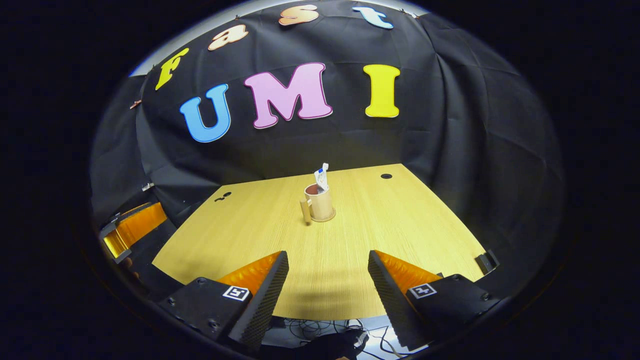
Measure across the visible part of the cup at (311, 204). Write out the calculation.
True size ≈ 9.9 cm
Opposite edges: (301, 207), (331, 199)
Size in pixels = √((331 − 301)² + (207 − 199)²) = 31 px
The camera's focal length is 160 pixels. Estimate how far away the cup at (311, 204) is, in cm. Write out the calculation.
Distance = focal length × true size ÷ size in pixels = 160 × 9.9 ÷ 31 = 51.1 cm
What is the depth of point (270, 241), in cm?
45.2
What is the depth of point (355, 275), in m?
0.309
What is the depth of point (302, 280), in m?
0.315
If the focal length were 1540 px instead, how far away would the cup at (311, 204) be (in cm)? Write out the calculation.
Distance = focal length × true size ÷ size in pixels = 1540 × 9.9 ÷ 31 = 491.8 cm
